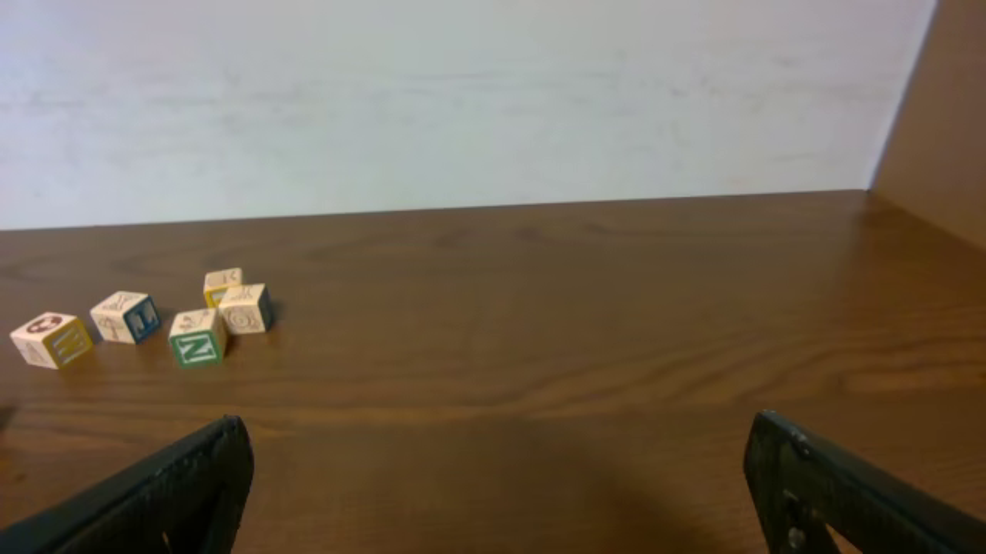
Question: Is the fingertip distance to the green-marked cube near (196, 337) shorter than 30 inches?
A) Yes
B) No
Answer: A)

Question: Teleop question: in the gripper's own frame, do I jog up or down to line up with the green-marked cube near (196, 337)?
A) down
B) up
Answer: A)

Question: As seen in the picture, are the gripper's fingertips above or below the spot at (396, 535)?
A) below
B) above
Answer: B)

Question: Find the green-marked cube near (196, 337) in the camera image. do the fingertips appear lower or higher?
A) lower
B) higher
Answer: A)

